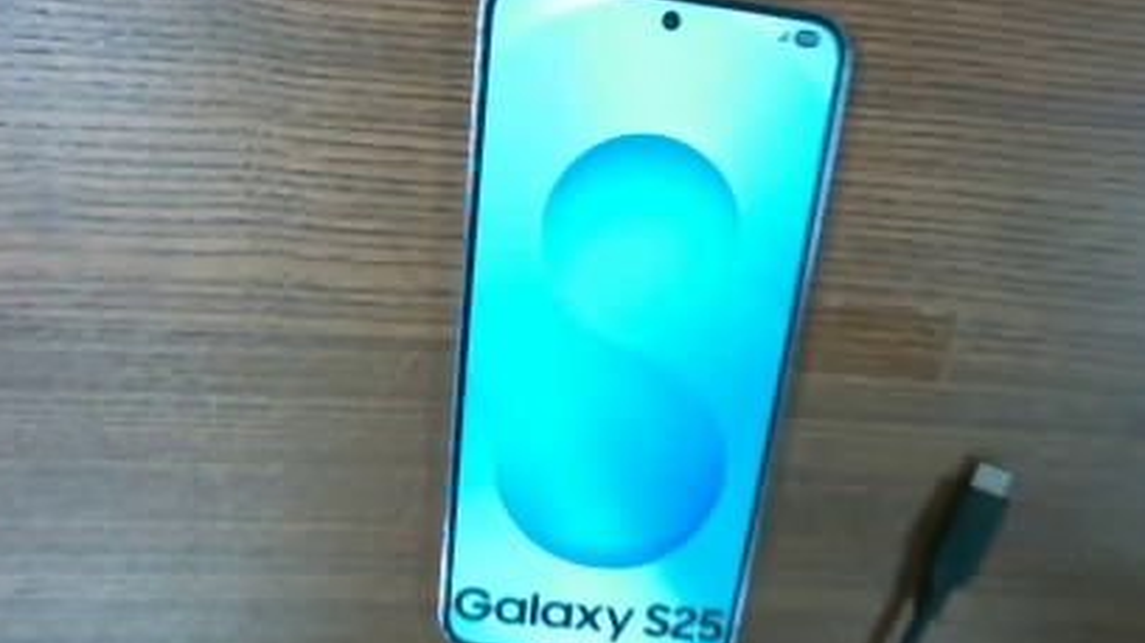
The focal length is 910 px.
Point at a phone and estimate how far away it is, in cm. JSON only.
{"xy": [658, 96], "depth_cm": 17.4}
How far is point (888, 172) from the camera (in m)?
0.191
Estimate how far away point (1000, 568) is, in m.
0.230
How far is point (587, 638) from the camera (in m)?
0.217
